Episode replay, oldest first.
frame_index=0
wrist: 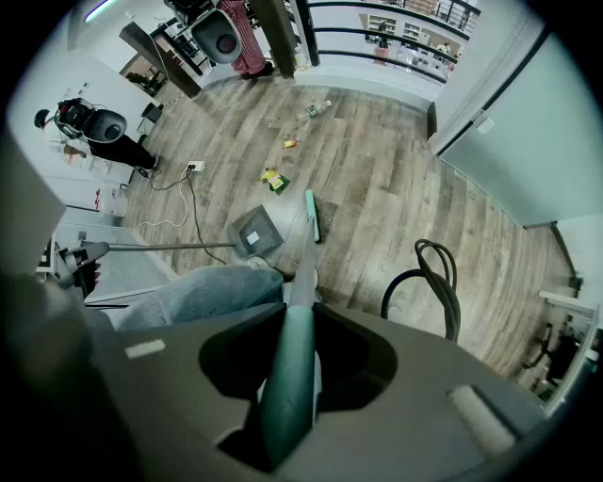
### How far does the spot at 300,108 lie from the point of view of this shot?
75.4 cm

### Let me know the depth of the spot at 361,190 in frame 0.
66.0 cm

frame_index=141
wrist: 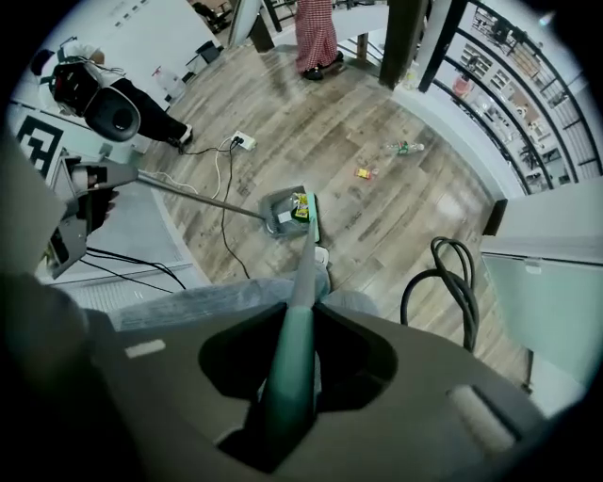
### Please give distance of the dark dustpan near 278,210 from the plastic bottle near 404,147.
73.3 cm

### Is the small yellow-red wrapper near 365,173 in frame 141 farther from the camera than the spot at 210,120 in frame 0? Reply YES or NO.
NO

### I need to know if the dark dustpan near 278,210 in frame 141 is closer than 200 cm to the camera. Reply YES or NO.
YES

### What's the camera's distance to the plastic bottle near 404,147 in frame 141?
55.4 cm

